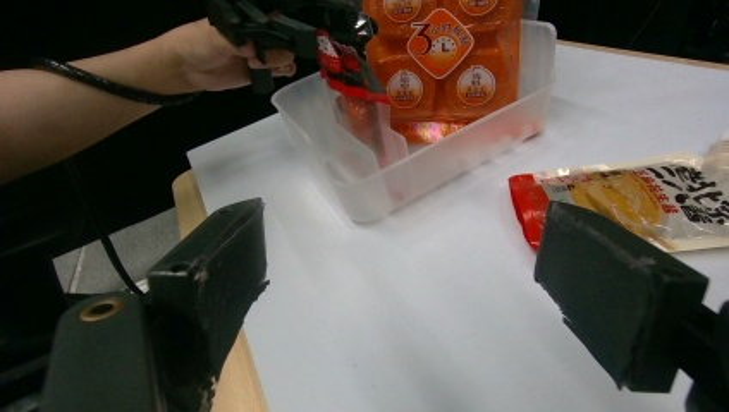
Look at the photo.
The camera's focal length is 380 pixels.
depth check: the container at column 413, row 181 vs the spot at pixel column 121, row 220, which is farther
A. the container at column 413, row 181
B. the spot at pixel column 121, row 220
B. the spot at pixel column 121, row 220
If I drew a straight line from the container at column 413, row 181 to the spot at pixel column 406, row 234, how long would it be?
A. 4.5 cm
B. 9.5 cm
A. 4.5 cm
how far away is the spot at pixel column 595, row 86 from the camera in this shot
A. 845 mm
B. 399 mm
B. 399 mm
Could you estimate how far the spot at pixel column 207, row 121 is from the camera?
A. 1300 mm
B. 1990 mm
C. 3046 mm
A. 1300 mm
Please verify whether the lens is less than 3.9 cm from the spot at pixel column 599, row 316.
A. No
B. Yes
A. No
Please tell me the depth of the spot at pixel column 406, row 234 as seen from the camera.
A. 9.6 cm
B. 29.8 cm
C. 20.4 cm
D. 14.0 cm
B. 29.8 cm
